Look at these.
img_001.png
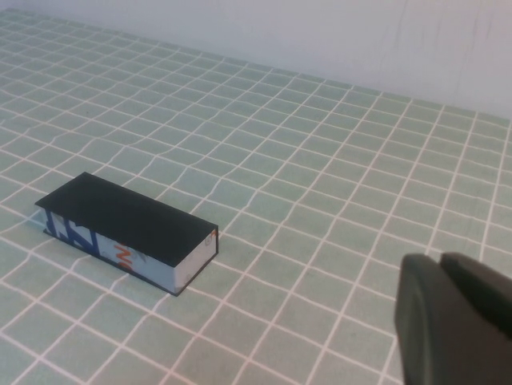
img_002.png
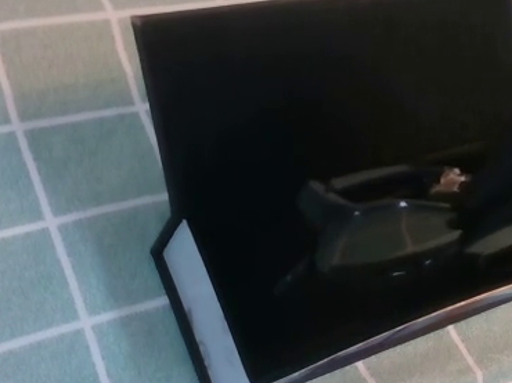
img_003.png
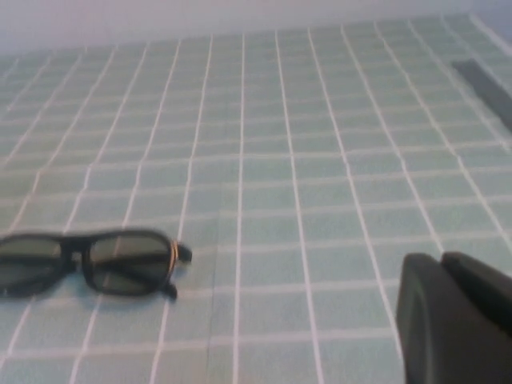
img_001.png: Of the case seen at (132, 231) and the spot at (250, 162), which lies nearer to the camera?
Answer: case seen at (132, 231)
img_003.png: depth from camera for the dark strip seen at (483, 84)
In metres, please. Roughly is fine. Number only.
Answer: 0.60
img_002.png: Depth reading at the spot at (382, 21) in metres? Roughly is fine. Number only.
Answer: 0.32
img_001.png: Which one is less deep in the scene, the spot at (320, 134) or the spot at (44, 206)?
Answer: spot at (44, 206)
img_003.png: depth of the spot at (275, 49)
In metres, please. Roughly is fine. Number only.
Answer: 0.75
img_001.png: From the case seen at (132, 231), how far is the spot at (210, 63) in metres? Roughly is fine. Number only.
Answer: 0.55
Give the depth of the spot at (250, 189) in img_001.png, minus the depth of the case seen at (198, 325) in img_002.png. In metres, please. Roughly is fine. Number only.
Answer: 0.31
